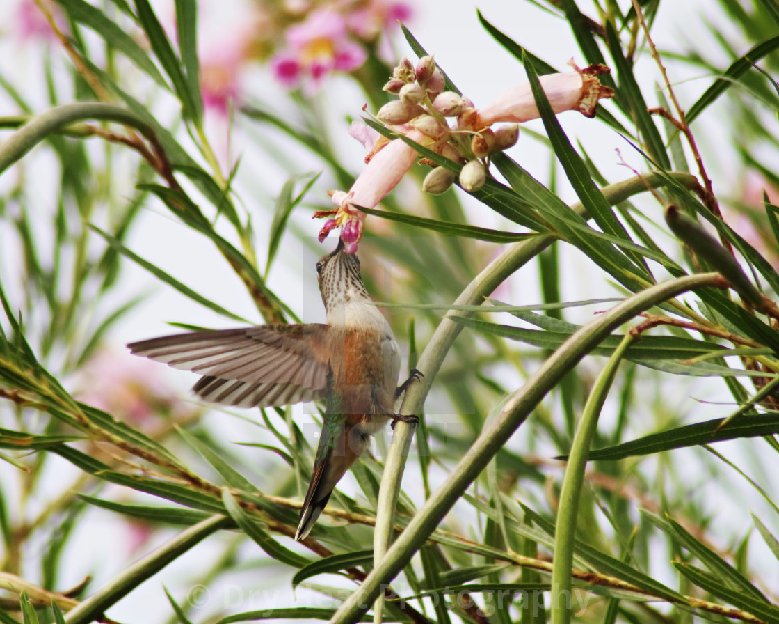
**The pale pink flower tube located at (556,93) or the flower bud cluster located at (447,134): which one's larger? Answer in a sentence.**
The flower bud cluster is physically larger.

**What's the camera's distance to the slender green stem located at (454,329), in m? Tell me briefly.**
Roughly 0.29 m from the viewpoint.

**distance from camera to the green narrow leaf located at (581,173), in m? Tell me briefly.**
Close to 0.28 m.

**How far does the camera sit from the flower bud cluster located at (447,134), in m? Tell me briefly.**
Depth: 0.28 m.

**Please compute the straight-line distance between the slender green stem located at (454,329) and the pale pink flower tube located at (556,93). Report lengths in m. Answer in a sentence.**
It's about 0.06 m.

